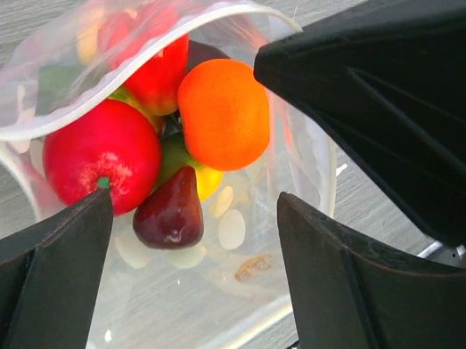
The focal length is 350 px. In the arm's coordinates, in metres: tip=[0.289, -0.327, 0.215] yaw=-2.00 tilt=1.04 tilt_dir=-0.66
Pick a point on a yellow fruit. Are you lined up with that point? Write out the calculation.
Yellow fruit: pixel (175, 154)
Spot straight below the gripper: (145, 197)
Gap right in the image ≈ 0.028 m
Gap up in the image ≈ 0.033 m
Image right, in the arm's axes = (cos(yaw), sin(yaw)) = (cos(-2.00), sin(-2.00)) = (-0.416, -0.909)
Image up, in the arm's axes = (-sin(yaw), cos(yaw)) = (0.909, -0.416)
Move = gap right * image right + gap up * image up = 0.028 * (-0.416, -0.909) + 0.033 * (0.909, -0.416) = (0.018, -0.039) m
Target = tip + move = (0.289, -0.327) + (0.018, -0.039) = (0.307, -0.366) m
Distance to move = sqrt(0.018^2 + (-0.039)^2) = 0.043 m
Lined up (within 0.02 m)? 0.043 >= 0.02, so no
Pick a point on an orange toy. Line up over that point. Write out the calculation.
Orange toy: pixel (223, 103)
Spot straight below the gripper: (145, 197)
Gap right in the image ≈ 0.039 m
Gap up in the image ≈ 0.059 m
Image right, in the arm's axes = (cos(yaw), sin(yaw)) = (cos(-2.00), sin(-2.00)) = (-0.416, -0.909)
Image up, in the arm's axes = (-sin(yaw), cos(yaw)) = (0.909, -0.416)
Move = gap right * image right + gap up * image up = 0.039 * (-0.416, -0.909) + 0.059 * (0.909, -0.416) = (0.037, -0.060) m
Target = tip + move = (0.289, -0.327) + (0.037, -0.060) = (0.326, -0.387) m
Distance to move = sqrt(0.037^2 + (-0.060)^2) = 0.070 m
Lined up before moving (within 0.02 m)? 0.070 >= 0.02, so no
